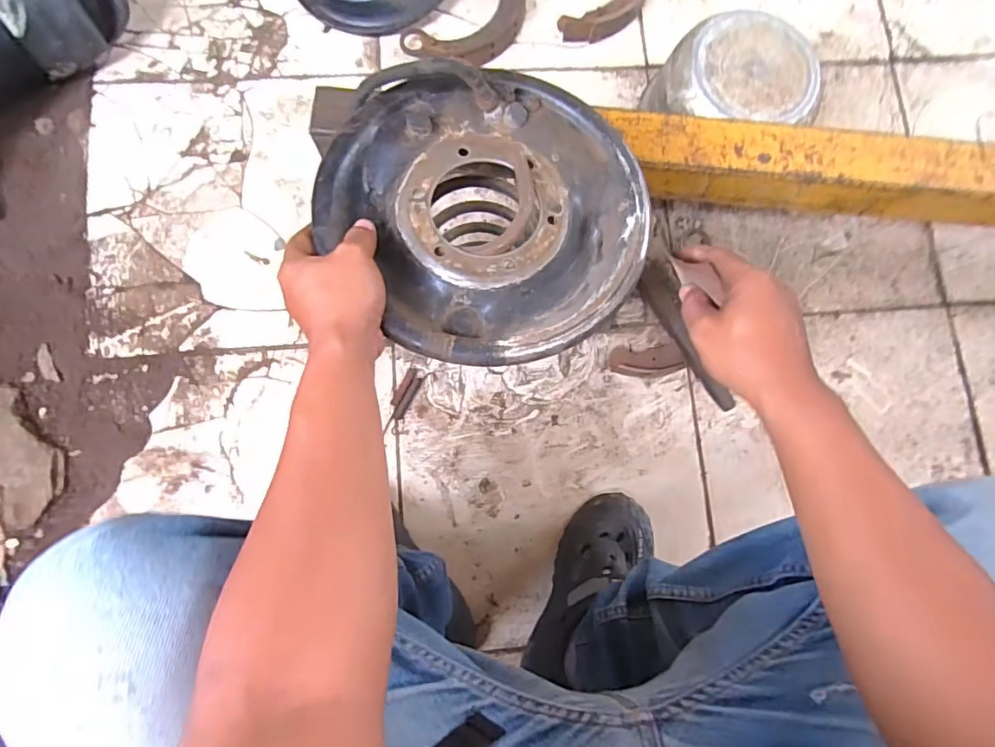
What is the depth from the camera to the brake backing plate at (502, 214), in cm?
44.3
